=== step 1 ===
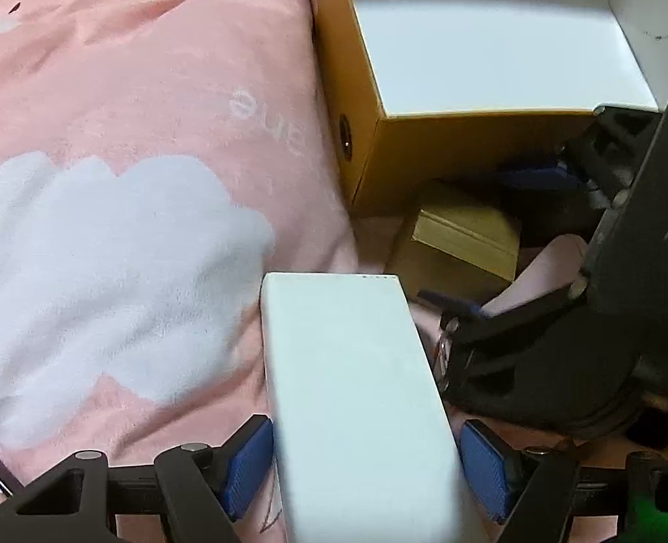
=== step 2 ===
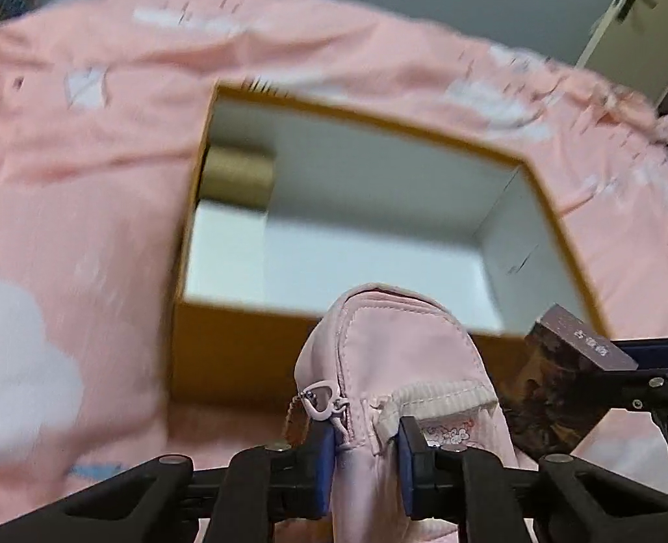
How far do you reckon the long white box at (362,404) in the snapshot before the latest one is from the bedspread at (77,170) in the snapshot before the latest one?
143 mm.
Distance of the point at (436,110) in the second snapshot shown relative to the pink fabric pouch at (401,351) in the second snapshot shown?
563 mm.
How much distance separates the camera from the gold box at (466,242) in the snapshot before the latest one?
242 mm.
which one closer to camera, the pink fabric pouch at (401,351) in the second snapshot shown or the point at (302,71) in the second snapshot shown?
The pink fabric pouch at (401,351) in the second snapshot shown.
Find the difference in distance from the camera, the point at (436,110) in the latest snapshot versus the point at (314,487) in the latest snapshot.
558 mm.
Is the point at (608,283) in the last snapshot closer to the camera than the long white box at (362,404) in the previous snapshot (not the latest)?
Nope.
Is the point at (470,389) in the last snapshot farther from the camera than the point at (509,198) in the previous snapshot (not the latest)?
Nope.
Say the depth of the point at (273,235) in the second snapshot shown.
429 mm.
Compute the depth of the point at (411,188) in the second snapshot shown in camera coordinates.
459 mm.
